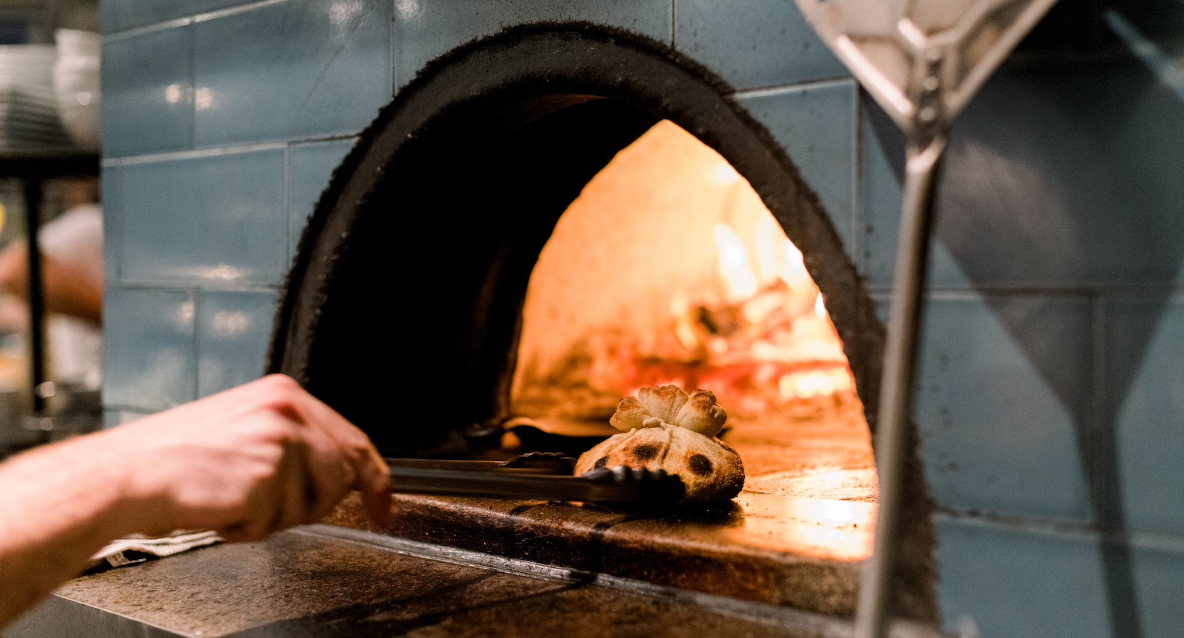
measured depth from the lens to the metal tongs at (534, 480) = 616mm
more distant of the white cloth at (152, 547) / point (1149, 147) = The white cloth at (152, 547)
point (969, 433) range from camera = 622mm
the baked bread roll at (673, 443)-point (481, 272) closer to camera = The baked bread roll at (673, 443)
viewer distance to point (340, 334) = 913mm
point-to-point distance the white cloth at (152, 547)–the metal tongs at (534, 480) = 376mm
